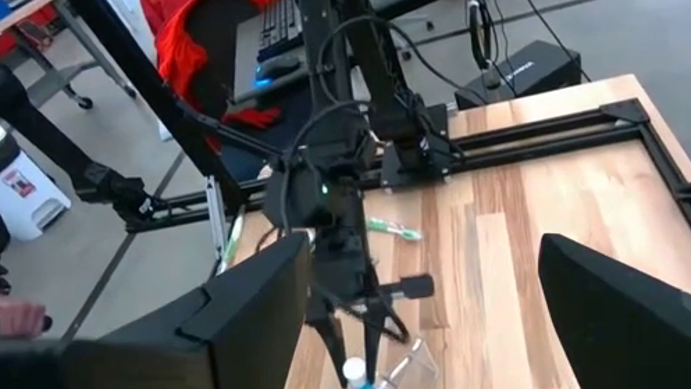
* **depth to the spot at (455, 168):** 77 centimeters
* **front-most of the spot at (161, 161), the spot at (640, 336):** The spot at (640, 336)
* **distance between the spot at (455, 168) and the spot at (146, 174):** 262 centimeters
